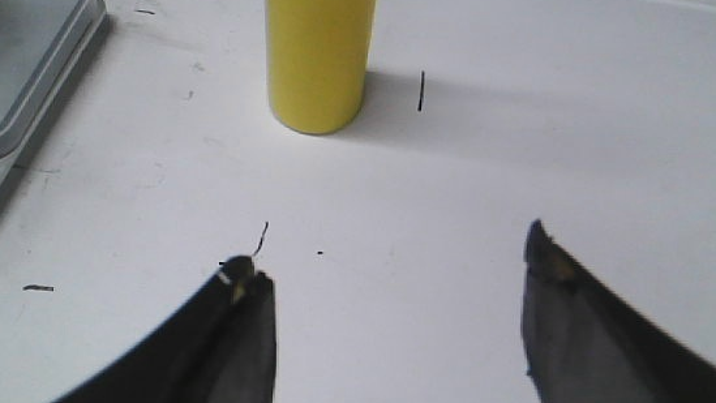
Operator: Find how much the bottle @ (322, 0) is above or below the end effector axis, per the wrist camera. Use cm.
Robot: 1.5cm up
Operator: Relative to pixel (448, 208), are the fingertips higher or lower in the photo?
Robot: Lower
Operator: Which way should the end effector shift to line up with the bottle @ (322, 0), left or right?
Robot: Left
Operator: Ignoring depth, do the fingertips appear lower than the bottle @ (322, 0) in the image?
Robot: Yes
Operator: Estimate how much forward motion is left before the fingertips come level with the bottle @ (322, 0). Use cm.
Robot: 22.3cm
